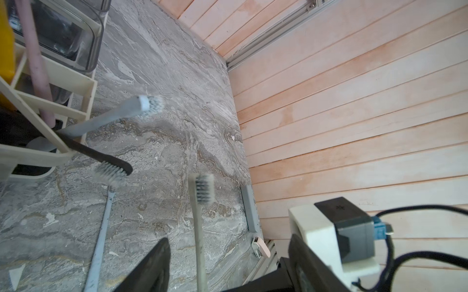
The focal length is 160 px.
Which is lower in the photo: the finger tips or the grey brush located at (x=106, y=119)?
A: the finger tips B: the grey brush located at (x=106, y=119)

A

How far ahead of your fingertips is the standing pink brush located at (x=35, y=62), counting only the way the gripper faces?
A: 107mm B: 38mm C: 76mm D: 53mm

C

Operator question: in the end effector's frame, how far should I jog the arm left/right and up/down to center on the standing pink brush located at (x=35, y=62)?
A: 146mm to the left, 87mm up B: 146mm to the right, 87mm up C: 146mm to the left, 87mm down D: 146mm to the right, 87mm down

A

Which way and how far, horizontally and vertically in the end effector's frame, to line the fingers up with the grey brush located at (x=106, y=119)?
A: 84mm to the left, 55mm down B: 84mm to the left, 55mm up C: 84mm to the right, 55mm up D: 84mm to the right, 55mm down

B

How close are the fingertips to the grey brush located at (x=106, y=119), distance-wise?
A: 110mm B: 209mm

A

